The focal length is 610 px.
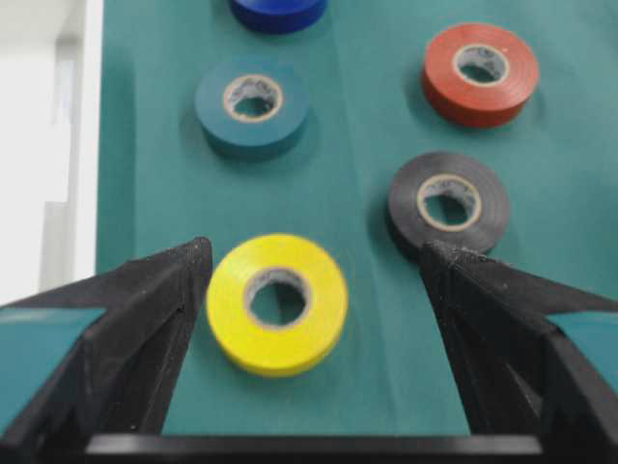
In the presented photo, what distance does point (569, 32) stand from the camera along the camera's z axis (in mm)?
444

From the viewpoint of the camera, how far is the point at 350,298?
345mm

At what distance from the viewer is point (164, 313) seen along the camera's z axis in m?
0.131

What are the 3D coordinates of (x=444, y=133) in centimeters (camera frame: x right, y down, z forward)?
(9.4, -6.1, 40.0)

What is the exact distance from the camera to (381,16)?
447mm

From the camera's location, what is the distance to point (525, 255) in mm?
360

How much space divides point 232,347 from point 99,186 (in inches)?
5.41

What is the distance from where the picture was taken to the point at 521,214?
0.373 m

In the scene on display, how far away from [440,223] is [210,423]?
165 mm

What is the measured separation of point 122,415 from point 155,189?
0.259m

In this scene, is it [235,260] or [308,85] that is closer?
[235,260]

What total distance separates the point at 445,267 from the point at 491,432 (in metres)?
0.038

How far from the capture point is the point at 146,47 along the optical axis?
0.428 meters

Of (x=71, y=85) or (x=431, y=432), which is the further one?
(x=71, y=85)

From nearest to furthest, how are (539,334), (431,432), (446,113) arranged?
1. (539,334)
2. (431,432)
3. (446,113)

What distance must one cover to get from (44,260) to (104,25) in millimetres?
185

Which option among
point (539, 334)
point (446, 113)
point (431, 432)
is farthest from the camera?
point (446, 113)

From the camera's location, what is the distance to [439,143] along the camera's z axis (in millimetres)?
396

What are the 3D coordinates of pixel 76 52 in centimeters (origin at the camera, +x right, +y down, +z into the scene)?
(-15.3, -12.0, 42.0)

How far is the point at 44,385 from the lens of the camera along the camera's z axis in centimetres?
9.1

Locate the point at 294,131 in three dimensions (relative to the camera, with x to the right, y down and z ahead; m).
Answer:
(-0.003, -0.059, 0.378)

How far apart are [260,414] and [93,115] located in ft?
0.620
